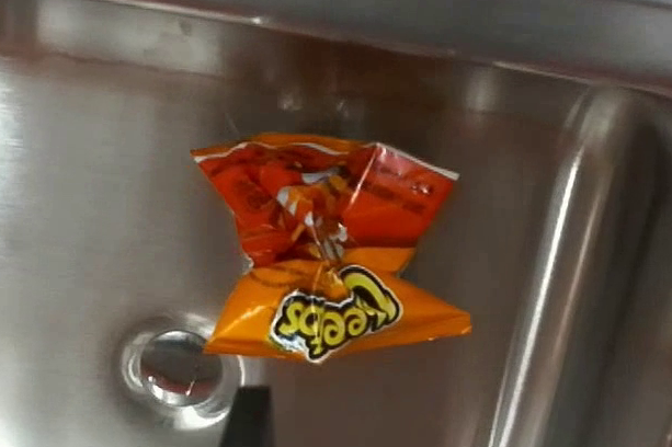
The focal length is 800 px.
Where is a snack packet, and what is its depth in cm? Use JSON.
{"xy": [332, 198], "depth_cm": 34.2}
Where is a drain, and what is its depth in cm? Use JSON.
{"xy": [181, 379], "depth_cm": 42.1}
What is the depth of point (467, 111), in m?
0.36
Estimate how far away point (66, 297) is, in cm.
40.8
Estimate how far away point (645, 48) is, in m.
0.25
